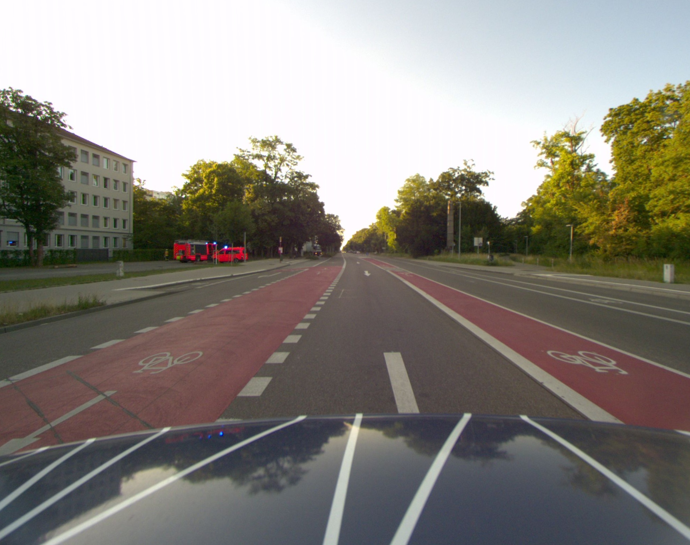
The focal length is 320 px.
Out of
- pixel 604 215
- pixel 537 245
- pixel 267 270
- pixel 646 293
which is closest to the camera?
pixel 646 293

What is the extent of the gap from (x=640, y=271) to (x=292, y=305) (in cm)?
2146

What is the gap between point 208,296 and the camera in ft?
42.5

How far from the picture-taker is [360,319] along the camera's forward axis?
7.96 meters

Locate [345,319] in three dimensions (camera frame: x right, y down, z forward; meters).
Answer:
(0.02, 1.14, 7.98)

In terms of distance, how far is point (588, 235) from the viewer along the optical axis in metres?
32.5

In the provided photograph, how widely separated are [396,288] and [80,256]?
43.0 metres

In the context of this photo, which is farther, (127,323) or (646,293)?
(646,293)

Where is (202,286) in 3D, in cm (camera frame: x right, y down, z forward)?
(-735, 67, 1708)

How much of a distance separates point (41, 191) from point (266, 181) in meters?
30.4

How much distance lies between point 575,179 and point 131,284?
2410 inches

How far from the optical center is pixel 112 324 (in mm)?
8443

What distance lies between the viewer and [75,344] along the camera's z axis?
664 cm

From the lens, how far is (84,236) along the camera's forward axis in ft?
164

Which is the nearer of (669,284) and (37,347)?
(37,347)

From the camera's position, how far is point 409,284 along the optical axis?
612 inches

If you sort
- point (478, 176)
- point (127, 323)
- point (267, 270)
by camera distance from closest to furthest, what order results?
point (127, 323), point (267, 270), point (478, 176)

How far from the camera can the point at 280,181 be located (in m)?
56.5

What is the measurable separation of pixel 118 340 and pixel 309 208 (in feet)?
181

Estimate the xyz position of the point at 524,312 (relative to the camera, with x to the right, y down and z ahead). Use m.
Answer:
(5.08, 1.11, 8.86)

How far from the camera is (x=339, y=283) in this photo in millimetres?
16585

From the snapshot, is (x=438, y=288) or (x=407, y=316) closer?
(x=407, y=316)

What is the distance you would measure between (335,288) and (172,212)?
220 ft
